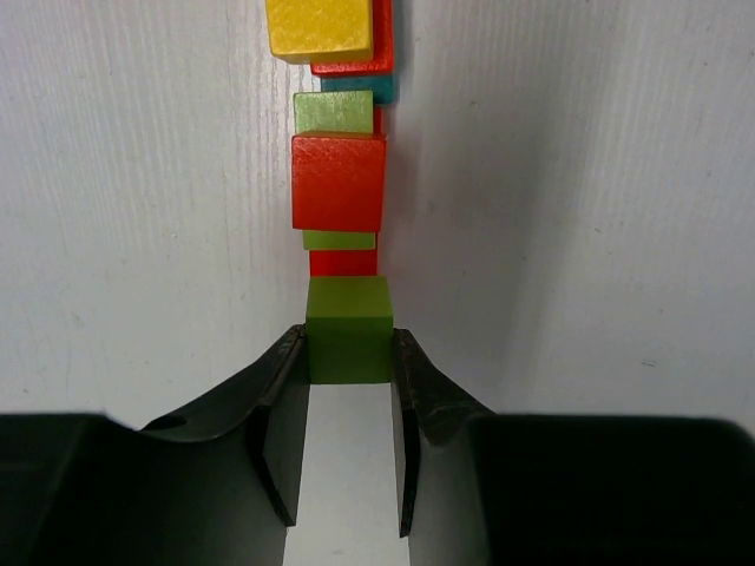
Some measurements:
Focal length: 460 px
Compared with the yellow cube at column 310, row 30, does the lime-green cube at column 349, row 311 have more room between it and the photo's bottom edge? Answer: no
If you swept your eyes up from the bottom edge of the picture, which of the red cube at column 336, row 168 or the lime-green cube at column 349, row 311 would you come to first? Answer: the lime-green cube
A caption banner slides in from one edge of the photo. From which edge, top or bottom, must it come to cover the red cube at column 336, row 168 before the yellow cube at column 310, row 30? Answer: bottom
